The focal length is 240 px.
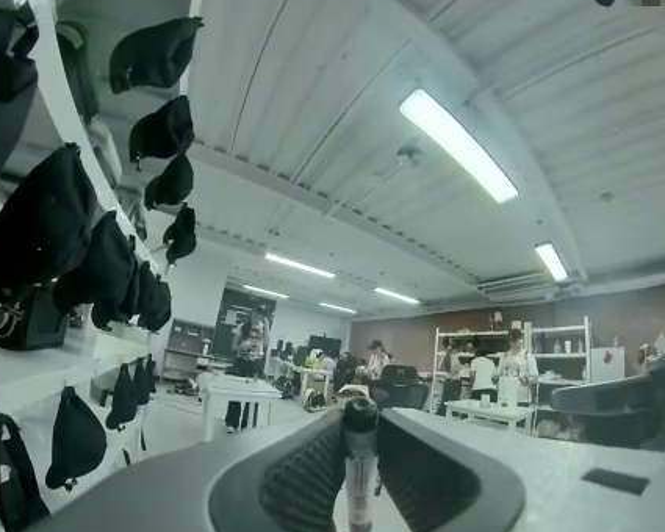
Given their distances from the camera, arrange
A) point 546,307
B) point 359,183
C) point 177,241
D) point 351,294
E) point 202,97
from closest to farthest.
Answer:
point 177,241, point 202,97, point 359,183, point 546,307, point 351,294

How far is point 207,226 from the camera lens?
391.0 centimetres

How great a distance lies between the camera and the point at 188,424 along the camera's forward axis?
223.1 centimetres

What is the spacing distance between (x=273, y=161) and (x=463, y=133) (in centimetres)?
178.4

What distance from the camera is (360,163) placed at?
2.176 metres

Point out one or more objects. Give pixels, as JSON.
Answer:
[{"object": "pen", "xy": [360, 467]}]

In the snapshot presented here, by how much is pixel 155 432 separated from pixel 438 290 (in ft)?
17.203

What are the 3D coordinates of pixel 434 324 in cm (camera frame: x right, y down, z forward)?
(226.6, 128.5, 485.0)

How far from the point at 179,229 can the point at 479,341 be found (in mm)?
4970

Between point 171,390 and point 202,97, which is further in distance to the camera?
point 171,390

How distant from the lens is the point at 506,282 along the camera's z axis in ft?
11.774

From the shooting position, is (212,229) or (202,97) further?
(212,229)

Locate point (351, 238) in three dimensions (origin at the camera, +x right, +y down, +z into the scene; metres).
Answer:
(0.280, -0.419, 3.581)

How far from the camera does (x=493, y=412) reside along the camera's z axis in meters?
1.598

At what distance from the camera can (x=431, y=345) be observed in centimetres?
465.9

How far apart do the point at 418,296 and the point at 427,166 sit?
3492mm

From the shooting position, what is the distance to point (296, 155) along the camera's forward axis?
2.220 meters

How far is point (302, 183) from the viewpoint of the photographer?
2605 mm
